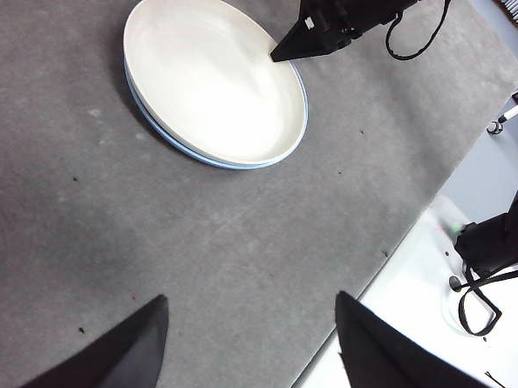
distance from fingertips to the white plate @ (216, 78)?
35.9 cm.
